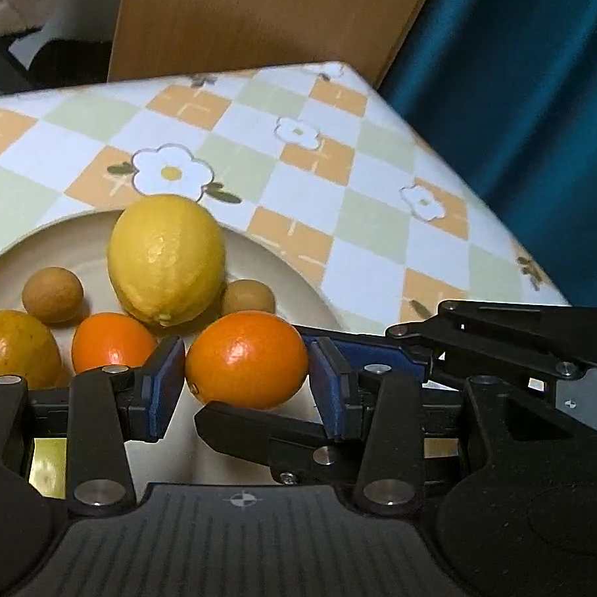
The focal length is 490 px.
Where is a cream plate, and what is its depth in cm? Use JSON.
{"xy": [278, 273], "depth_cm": 26.1}
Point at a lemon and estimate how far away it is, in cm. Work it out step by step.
Location: (166, 258)
Endpoints: (106, 261), (225, 261)
Size in pixels = 225 - 106 = 119 px
Physical size ≈ 5.4 cm
Depth = focal length * physical size / size in pixels = 490 * 5.4 / 119 = 22.2 cm
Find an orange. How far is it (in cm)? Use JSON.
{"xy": [246, 359], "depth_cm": 14.5}
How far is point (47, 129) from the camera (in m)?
0.317
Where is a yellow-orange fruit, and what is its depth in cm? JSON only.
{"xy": [10, 350], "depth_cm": 16.9}
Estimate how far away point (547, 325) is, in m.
0.150
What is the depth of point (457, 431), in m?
0.091
